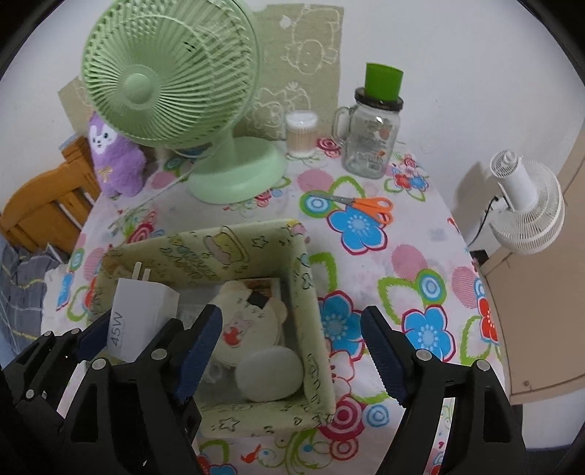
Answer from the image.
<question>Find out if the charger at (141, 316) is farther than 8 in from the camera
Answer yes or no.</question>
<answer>no</answer>
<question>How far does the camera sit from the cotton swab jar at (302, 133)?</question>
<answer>336 mm</answer>
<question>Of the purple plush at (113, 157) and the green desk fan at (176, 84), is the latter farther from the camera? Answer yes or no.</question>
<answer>no</answer>
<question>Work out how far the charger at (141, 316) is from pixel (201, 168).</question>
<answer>296 mm</answer>
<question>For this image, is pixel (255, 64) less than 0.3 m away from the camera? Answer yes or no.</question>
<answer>yes</answer>
